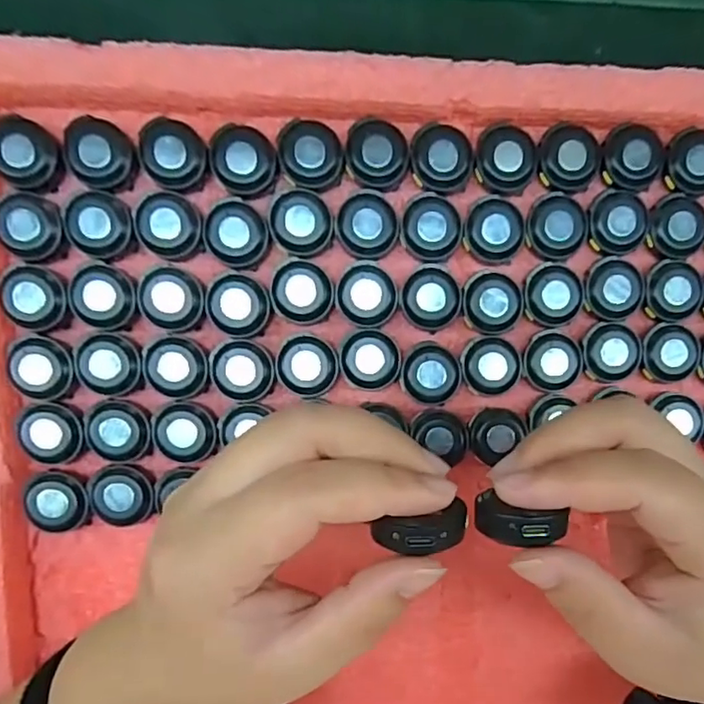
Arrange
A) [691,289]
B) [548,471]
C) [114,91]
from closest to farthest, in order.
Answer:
[548,471] → [691,289] → [114,91]

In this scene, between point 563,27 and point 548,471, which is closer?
point 548,471

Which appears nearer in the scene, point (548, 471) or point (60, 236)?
point (548, 471)

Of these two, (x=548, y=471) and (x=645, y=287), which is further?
(x=645, y=287)

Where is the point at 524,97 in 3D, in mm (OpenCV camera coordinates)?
(81, -113, 283)

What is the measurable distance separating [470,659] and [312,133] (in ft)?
0.884

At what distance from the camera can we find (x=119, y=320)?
0.984 feet

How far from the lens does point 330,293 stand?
292 millimetres

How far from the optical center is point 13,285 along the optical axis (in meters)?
0.299

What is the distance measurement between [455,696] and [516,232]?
0.240 metres

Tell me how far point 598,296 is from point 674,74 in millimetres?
106

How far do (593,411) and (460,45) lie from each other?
232 millimetres

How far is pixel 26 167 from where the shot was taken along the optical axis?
0.997ft

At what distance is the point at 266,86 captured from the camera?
0.962 feet

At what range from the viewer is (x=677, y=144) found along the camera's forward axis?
286 mm

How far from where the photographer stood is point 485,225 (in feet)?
0.940

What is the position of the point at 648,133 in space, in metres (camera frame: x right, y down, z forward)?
(0.143, -0.101, 0.282)

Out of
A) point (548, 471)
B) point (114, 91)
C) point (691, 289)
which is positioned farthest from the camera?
point (114, 91)

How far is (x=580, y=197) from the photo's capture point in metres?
0.296

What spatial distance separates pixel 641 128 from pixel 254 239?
7.49 inches

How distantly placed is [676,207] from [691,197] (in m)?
0.010

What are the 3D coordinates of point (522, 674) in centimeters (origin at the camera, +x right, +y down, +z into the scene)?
(9.1, 17.1, 27.5)

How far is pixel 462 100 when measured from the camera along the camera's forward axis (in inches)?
11.34
